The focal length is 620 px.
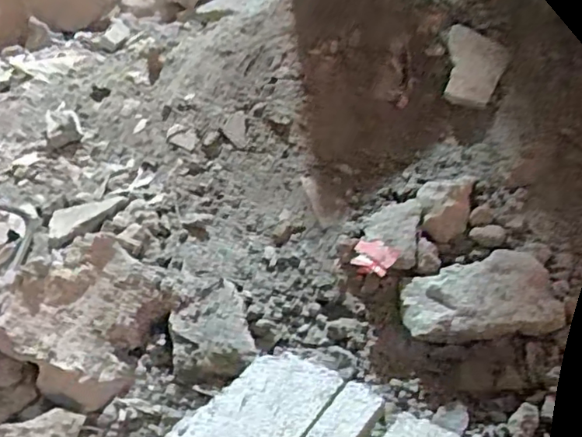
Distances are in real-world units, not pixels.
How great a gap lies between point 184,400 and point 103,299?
0.437 feet

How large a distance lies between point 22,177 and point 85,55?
1.416 ft

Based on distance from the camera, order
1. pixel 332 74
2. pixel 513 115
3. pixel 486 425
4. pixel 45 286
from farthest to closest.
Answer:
pixel 332 74
pixel 513 115
pixel 45 286
pixel 486 425

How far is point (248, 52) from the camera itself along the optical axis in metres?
0.90

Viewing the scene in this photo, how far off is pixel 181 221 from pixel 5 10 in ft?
2.44

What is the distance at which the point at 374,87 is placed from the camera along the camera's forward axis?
0.81 meters

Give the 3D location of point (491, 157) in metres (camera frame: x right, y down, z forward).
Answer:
(0.230, -0.070, 0.710)

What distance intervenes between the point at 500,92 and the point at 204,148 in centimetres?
38.3

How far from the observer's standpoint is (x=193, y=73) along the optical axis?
93.5 centimetres

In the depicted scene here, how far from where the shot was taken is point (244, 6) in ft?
4.09

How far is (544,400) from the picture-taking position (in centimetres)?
56.5

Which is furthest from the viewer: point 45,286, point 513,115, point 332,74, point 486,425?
point 332,74

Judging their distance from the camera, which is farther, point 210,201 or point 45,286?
point 210,201

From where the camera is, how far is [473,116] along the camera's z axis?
746 mm

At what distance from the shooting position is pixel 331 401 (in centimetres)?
47.3

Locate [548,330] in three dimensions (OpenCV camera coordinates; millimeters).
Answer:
(243, 105, 585)

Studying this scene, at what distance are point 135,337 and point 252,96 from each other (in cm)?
37.9

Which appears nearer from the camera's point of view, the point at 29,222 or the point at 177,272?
the point at 177,272

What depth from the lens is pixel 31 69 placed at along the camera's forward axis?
1113 mm

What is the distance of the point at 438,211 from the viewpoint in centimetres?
66.0

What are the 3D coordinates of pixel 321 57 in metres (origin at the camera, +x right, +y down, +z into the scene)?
(0.041, -0.216, 0.834)

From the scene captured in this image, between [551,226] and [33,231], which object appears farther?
[33,231]

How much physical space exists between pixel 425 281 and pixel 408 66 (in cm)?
29.6
